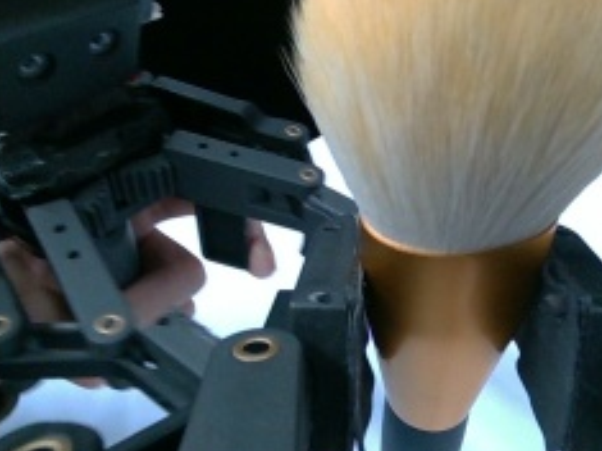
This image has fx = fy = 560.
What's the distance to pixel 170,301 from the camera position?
about 207mm
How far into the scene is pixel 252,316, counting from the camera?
about 342mm
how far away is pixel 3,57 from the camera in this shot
about 143mm
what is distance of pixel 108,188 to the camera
about 174mm
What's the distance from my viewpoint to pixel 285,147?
about 185mm
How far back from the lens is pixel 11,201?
about 149mm
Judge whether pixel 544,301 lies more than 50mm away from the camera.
yep
